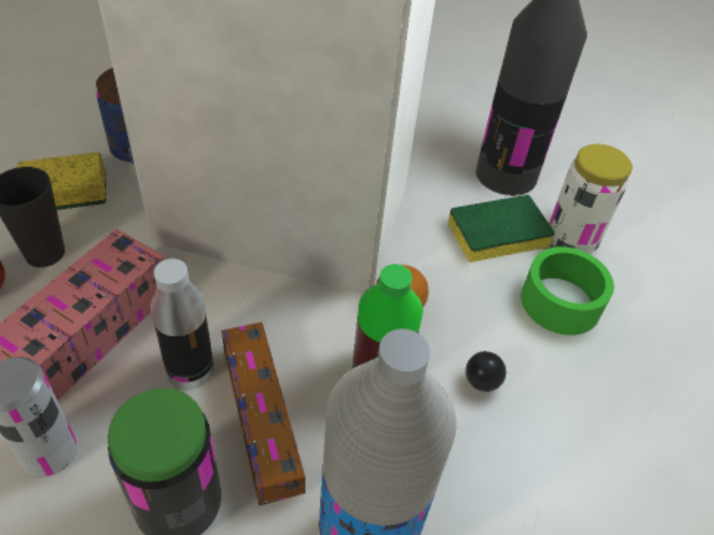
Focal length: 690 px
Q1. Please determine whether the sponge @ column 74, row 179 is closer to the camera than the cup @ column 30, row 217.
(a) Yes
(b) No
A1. (b)

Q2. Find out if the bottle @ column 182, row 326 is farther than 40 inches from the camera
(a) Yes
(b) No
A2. (b)

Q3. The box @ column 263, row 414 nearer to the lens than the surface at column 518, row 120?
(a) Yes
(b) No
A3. (a)

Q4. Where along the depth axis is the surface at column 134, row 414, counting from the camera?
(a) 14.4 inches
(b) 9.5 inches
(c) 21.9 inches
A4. (c)

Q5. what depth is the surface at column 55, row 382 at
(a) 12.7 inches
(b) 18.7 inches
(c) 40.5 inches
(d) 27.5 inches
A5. (d)

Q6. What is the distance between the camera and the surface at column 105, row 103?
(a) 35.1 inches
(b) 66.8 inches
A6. (a)

